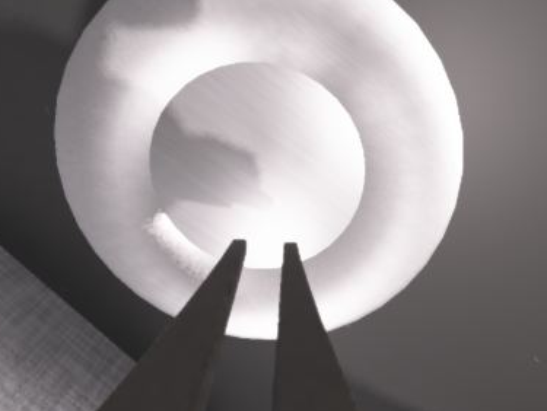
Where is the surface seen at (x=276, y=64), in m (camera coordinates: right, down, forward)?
(0.001, -0.070, 0.171)

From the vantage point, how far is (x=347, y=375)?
0.838ft

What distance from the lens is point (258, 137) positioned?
18.7 centimetres

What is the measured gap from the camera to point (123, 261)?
21.5cm

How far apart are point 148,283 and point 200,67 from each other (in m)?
0.133

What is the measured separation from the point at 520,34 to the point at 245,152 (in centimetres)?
14.3

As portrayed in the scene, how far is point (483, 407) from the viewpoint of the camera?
25.5cm

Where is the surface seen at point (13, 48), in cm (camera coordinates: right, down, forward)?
(-13.7, -8.3, 18.5)

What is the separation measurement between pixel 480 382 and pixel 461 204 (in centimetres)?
14.1

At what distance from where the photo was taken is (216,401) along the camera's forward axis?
28.1 centimetres

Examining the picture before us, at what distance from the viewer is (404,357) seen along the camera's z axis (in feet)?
0.800

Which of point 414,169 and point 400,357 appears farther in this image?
point 400,357

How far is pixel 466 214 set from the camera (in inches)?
7.75

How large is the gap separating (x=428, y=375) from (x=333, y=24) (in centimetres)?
23.7

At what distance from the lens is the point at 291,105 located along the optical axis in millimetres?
178

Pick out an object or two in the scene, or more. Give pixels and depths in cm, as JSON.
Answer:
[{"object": "plate", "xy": [258, 134], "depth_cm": 18.6}]
